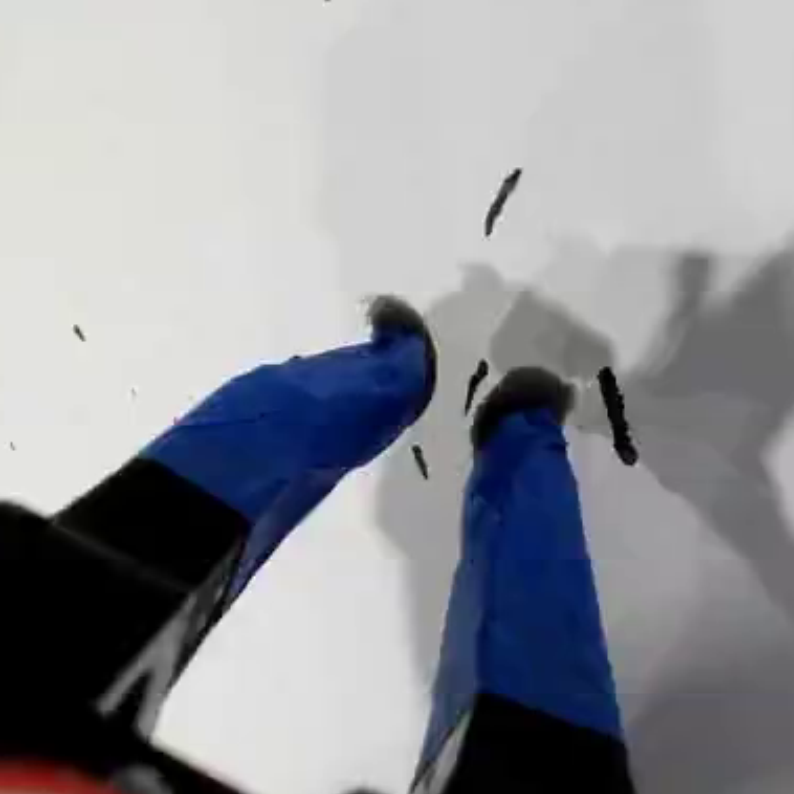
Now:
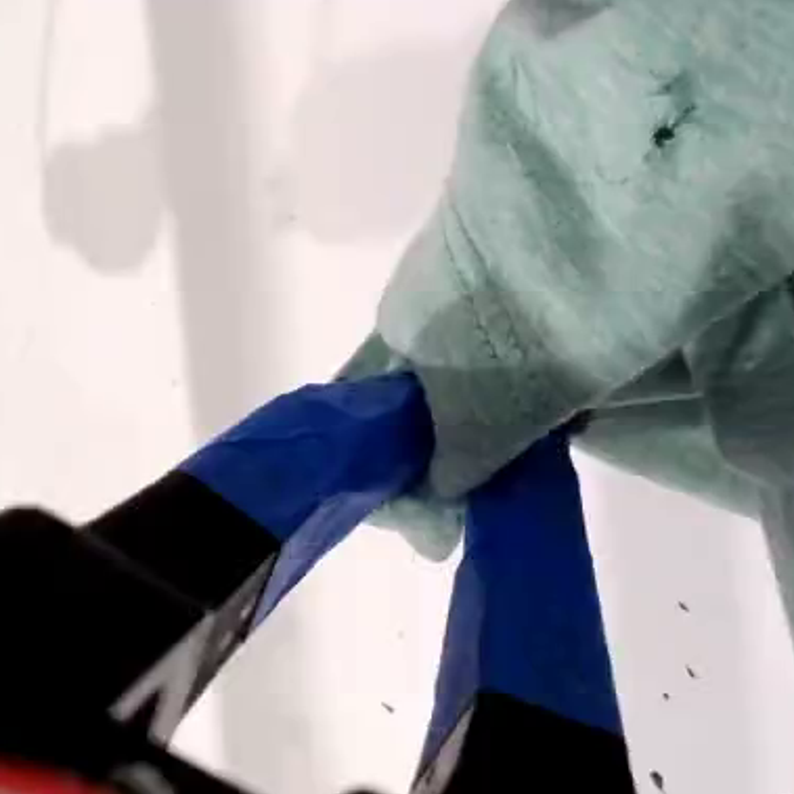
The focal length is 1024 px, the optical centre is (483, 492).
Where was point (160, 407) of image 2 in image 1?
out of view
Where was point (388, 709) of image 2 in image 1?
out of view
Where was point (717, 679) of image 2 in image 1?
out of view
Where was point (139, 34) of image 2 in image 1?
out of view
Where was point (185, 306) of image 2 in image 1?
out of view
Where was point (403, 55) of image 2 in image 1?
out of view
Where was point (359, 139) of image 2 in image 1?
out of view
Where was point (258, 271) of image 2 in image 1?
out of view
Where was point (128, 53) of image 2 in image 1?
out of view
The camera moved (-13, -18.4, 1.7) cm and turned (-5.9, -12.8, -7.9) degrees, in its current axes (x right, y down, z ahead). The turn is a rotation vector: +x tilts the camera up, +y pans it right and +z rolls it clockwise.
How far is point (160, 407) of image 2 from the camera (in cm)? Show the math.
Match in image 1: out of view, so can't triangulate
Depth by eye ≈ 38.2 cm
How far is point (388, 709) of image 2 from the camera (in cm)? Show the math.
Match in image 1: out of view, so can't triangulate
Depth by eye ≈ 32.2 cm
